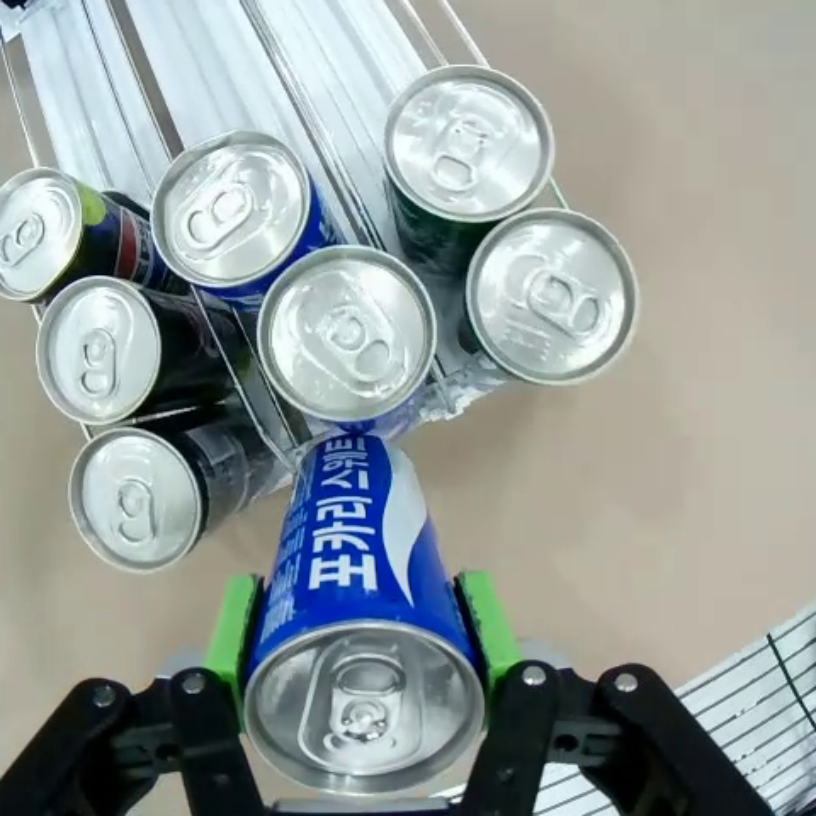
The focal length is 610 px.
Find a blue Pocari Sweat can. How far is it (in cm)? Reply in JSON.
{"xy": [362, 697], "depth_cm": 10.9}
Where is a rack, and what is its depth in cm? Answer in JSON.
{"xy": [131, 75], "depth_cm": 31.4}
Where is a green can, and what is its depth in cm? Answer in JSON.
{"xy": [468, 136], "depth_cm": 17.1}
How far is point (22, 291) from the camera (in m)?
0.204
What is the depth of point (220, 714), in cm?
9.2
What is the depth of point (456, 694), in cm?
11.1
